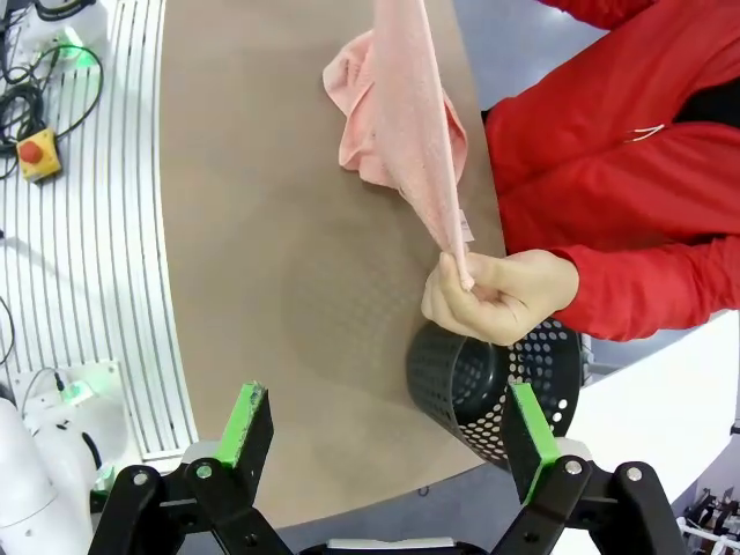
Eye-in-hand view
[request] The surface at <574, 271> further away than the basket located at <486, 382>? True or false?
[reply] False.
[request] If you measured from the camera, would the surface at <442, 58> or the surface at <643, 35> be closer?
[reply] The surface at <643, 35>.
[request] Guess how far the surface at <222, 24> is from the lens.
[reply] Approximately 60.7 cm.
[request] Is it more than 30 cm from the camera to the surface at <79, 93>? True or false?
[reply] True.
[request] Is the surface at <9, 249> nearer than 30 cm to the camera or not? True or false?
[reply] False.
[request] camera to the surface at <335, 282> distance pls
[reply] Approximately 66.3 cm.
